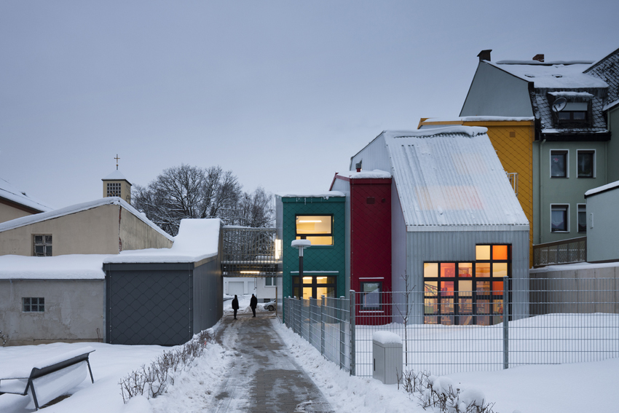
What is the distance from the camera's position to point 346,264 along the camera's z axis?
885 inches

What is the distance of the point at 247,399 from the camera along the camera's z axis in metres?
8.23

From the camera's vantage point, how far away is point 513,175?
76.1 ft

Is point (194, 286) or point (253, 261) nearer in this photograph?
point (194, 286)

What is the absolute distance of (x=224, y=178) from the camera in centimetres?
5031

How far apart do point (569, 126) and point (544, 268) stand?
8.57 metres

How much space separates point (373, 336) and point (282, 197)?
1512 cm

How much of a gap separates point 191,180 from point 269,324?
1048 inches

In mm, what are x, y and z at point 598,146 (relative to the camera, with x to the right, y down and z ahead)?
(15089, -3113, 23609)

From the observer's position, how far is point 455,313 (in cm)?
1052

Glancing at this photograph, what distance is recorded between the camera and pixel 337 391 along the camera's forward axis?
8.45 metres

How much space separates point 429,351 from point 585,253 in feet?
41.7

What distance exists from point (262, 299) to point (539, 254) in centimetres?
2778

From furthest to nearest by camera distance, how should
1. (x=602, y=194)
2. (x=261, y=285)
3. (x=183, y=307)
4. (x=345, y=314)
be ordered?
(x=261, y=285)
(x=602, y=194)
(x=183, y=307)
(x=345, y=314)

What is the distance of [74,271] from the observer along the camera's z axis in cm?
1388

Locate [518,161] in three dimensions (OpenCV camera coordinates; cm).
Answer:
(1083, -233, 2342)

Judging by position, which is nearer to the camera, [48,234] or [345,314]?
[345,314]

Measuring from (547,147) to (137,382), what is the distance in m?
22.8

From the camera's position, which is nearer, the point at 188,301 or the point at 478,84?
the point at 188,301

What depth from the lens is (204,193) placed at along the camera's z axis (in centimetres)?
4744

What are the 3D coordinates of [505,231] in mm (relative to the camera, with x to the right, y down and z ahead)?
(8375, 1088, 19328)

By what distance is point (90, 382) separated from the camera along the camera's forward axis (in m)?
8.88

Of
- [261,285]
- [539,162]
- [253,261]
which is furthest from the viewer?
[261,285]
